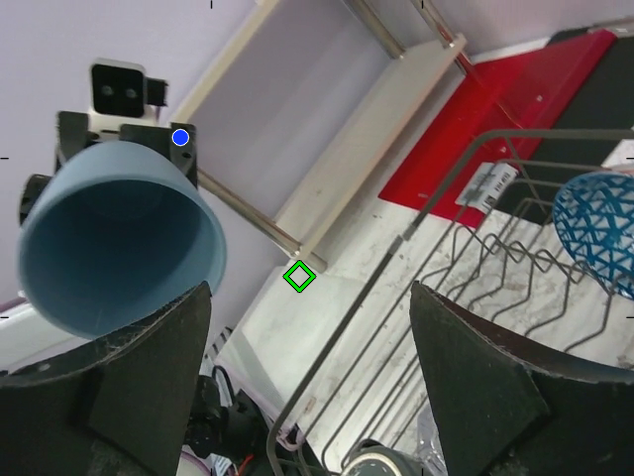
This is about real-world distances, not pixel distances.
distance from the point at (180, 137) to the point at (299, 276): 47.2 centimetres.
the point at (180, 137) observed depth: 31.7 centimetres.
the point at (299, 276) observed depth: 75.6 centimetres.
